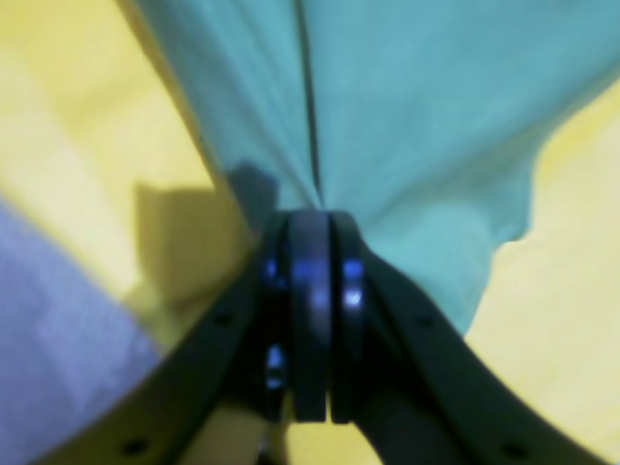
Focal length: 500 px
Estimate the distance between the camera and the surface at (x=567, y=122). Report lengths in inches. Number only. 7.6
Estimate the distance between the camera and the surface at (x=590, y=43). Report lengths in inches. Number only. 6.8
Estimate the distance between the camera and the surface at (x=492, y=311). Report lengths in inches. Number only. 8.5
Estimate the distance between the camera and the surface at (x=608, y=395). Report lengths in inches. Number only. 9.6
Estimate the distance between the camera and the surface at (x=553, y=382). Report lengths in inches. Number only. 9.3
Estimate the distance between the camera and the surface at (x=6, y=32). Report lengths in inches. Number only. 5.6
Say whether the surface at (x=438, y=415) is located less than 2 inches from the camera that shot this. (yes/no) no
